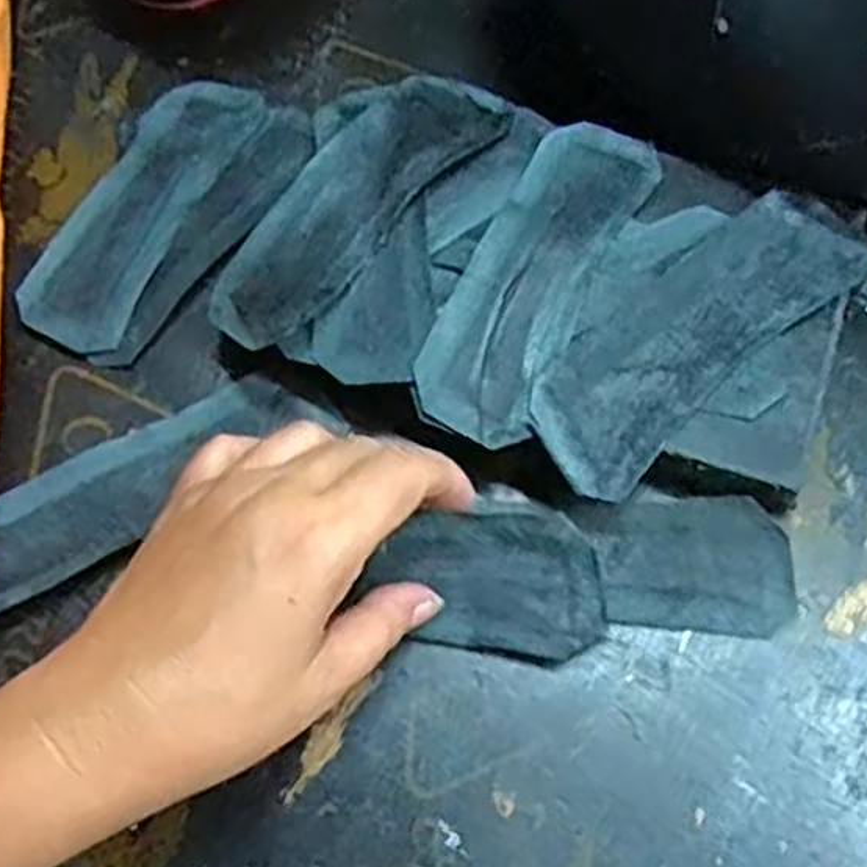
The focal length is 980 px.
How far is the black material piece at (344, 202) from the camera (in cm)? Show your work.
Opposite edges: (461, 85), (239, 348)
Actual size ~ 13.7 cm
Size in pixels = sqrt((461 - 239)**2 + (348 - 85)**2) = 344 px
Distance = focal length * actual size / size in pixels = 980 * 13.7 / 344 = 39.0 cm
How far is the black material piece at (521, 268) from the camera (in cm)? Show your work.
Opposite edges: (609, 130), (454, 433)
Actual size ~ 12.9 cm
Size in pixels = sqrt((609 - 454)**2 + (433 - 130)**2) = 340 px
Distance = focal length * actual size / size in pixels = 980 * 12.9 / 340 = 37.2 cm
